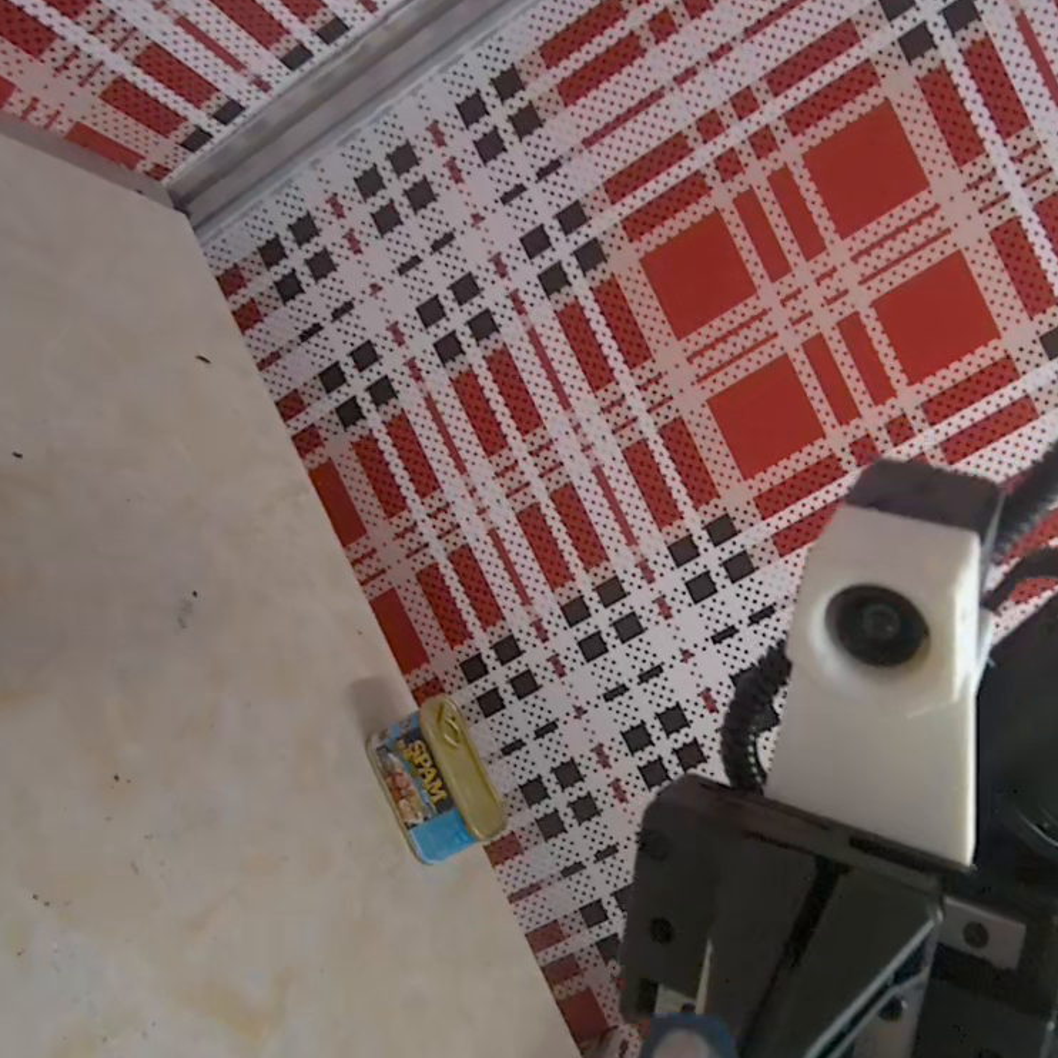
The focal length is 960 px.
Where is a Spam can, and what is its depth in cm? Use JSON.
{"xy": [427, 757], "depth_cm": 65.2}
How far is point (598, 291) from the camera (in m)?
0.756
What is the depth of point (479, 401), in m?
0.783
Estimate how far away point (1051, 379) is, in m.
0.701
